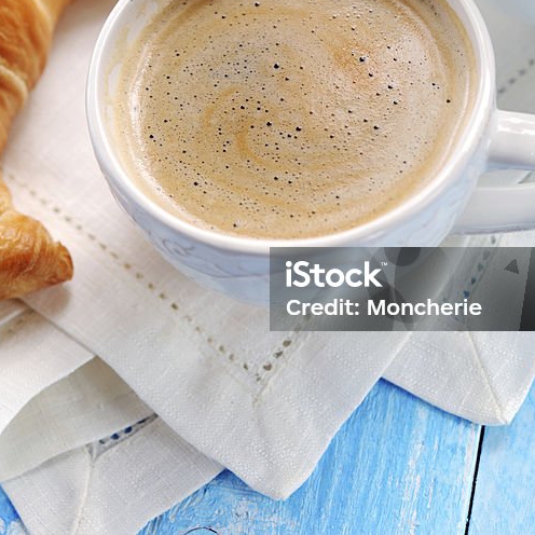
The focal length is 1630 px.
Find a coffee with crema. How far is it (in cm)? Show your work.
Position in the image: (292, 92)
Endpoints: (117, 138), (468, 45)
Apparent span = sqrt((468 - 117)**2 + (138 - 45)**2) = 363 px
Real span ~ 7.7 cm
Distance from the camera = focal length * real span / apparent span = 1630 * 7.7 / 363 = 34.6 cm
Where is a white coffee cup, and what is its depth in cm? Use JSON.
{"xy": [409, 215], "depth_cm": 31.9}
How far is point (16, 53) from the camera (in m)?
0.398
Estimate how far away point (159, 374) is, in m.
0.373
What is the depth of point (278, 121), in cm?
34.4
